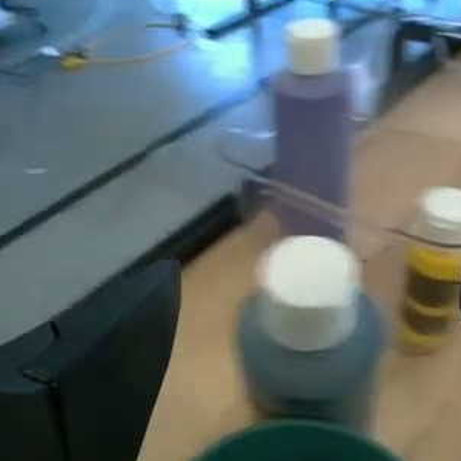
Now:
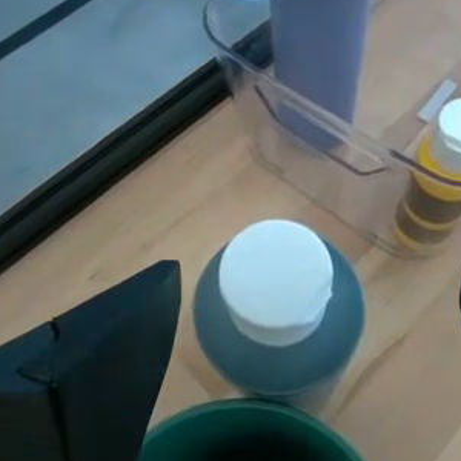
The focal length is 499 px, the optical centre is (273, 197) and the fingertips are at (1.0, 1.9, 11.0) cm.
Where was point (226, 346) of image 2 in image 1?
[265, 358]
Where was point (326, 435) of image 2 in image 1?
[368, 444]
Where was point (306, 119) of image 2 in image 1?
[312, 216]
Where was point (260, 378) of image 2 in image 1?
[296, 383]
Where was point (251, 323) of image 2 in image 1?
[291, 306]
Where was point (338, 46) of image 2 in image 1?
[332, 164]
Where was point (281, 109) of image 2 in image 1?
[290, 213]
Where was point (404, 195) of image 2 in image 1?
[404, 287]
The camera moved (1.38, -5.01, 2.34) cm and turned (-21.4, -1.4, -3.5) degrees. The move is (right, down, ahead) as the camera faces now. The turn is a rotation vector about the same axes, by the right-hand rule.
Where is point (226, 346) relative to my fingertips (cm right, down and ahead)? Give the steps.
Match in image 1: (265, 358)
Lens distortion: small
Corrected for the turn = (265, 358) rotated by (21.4, 1.4, 3.5) degrees = (274, 166)
Disparity in y = 166 - 346 = -180 px
Pixels from centre = 166 - 197 = -31 px
Depth = (focal length * move down - pixels from centre * move ahead) / disparity = (499 * (-5.01) - (-31) * 2.34) / (-180) = (-2499.99 - (-72.54)) / (-180) = -2427.45 / (-180) = 13.5 cm
Right of the camera = (x - centre x) * depth / focal length = (226 - 273) * 13.5 / 499 = -1.3 cm
Down from the camera = (y - centre y) * depth / focal length = (346 - 197) * 13.5 / 499 = 4.0 cm
From the fingertips = (right, down, depth) - fingertips = (-1.3, 4.0, 13.5) - (1.0, 1.9, 11.0) = (-2.3, 2.1, 2.5) cm
Between the fingers? no
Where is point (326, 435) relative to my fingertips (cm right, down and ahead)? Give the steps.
Match in image 1: (368, 444)
Lens distortion: small
Corrected for the turn = (368, 444) rotated by (21.4, 1.4, 3.5) degrees = (362, 246)
Disparity in y = 246 - 435 = -189 px
Pixels from centre = 246 - 197 = 49 px
Depth = (focal length * move down - pixels from centre * move ahead) / disparity = (499 * (-5.01) - 49 * 2.34) / (-189) = (-2499.99 - 114.66) / (-189) = -2614.65 / (-189) = 13.8 cm
Right of the camera = (x - centre x) * depth / focal length = (326 - 273) * 13.8 / 499 = 1.5 cm
Down from the camera = (y - centre y) * depth / focal length = (435 - 197) * 13.8 / 499 = 6.6 cm
From the fingertips = (right, down, depth) - fingertips = (1.5, 6.6, 13.8) - (1.0, 1.9, 11.0) = (0.5, 4.7, 2.8) cm
Between the fingers? no
